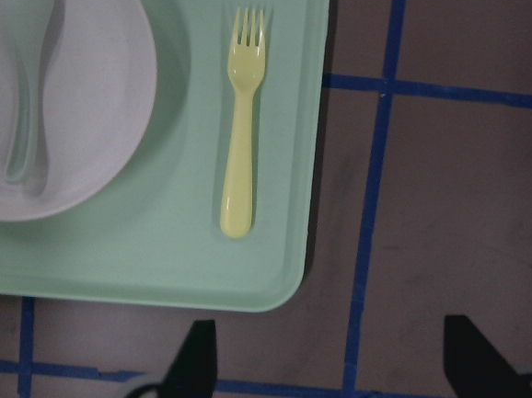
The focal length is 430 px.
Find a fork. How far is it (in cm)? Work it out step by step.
Pixel: (246, 64)
Edge pixels: (237, 237), (249, 10)
Apparent size = sqrt((249 - 237)**2 + (237 - 10)**2) = 227 px
Actual size ~ 16.0 cm
Depth = focal length * actual size / apparent size = 430 * 16.0 / 227 = 30.3 cm
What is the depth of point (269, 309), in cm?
30.6
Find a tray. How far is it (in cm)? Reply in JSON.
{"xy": [145, 242], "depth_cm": 31.1}
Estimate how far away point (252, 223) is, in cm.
31.1
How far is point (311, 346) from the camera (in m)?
0.323
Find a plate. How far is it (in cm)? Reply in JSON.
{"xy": [98, 90], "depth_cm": 29.8}
